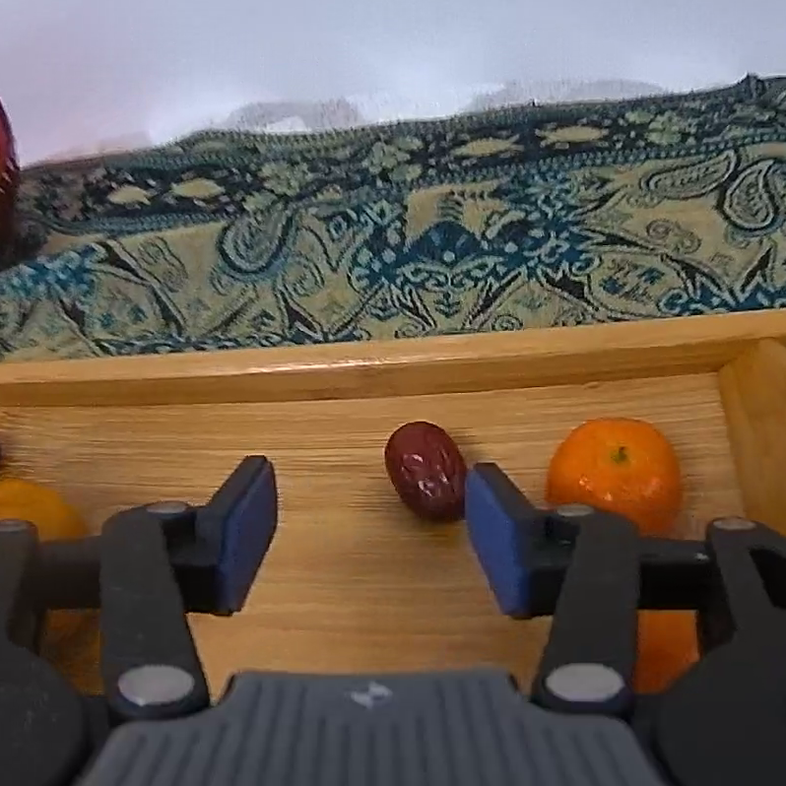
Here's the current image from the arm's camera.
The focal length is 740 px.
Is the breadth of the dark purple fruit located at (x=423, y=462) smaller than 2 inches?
Yes
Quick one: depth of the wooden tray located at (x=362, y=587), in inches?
8 inches
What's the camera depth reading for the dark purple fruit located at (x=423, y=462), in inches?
8 inches
